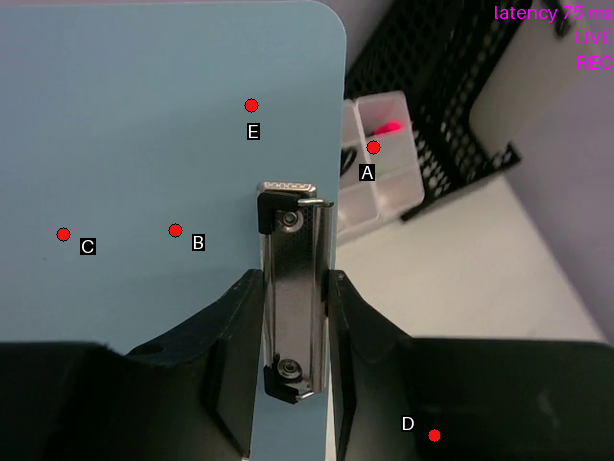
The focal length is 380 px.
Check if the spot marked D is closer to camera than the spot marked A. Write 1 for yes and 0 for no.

1

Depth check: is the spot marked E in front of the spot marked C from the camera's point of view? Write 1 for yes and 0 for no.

1

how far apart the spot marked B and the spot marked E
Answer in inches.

2.4 inches

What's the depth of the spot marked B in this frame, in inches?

6.1 inches

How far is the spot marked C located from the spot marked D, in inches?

6.9 inches

